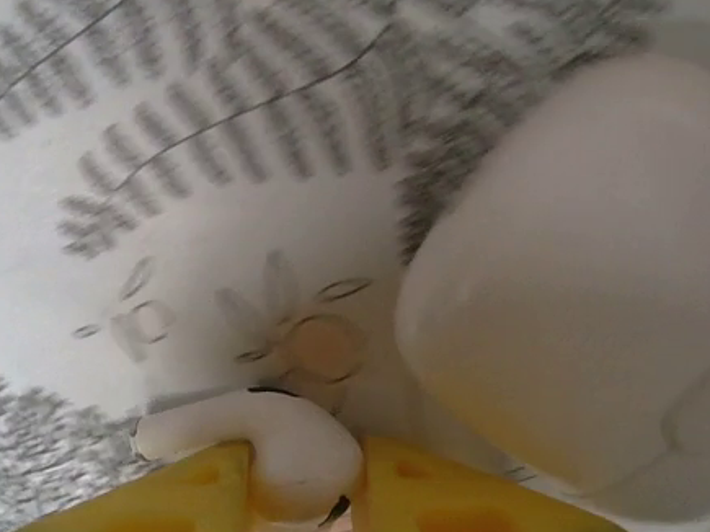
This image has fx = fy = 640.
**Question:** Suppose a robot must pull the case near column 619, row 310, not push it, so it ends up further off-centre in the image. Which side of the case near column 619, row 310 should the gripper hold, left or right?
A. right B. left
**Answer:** A. right

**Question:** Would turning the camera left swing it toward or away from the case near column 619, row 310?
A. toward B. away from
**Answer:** B. away from

